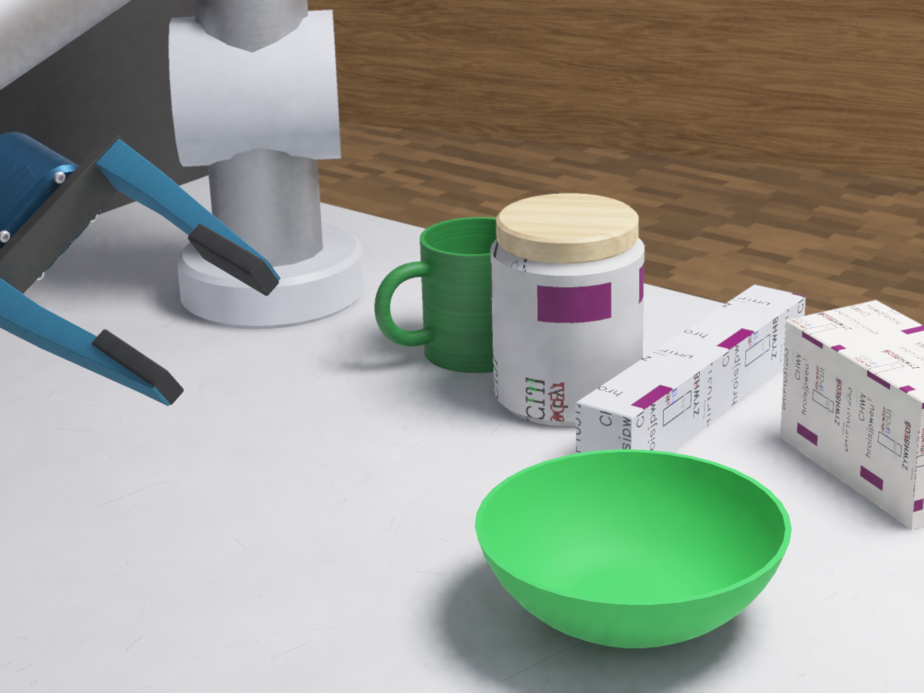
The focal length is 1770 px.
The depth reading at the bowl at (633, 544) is 35.1 in.
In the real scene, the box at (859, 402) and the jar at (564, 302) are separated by 6.9 in, point to point.
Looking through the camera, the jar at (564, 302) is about 39.4 in away.
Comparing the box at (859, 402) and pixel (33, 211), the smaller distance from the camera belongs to pixel (33, 211).
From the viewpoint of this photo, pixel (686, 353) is 40.4 in away.
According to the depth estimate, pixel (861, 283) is 116.7 in from the camera.
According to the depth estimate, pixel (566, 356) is 39.9 in from the camera.
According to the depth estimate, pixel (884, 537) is 35.8 in from the camera.
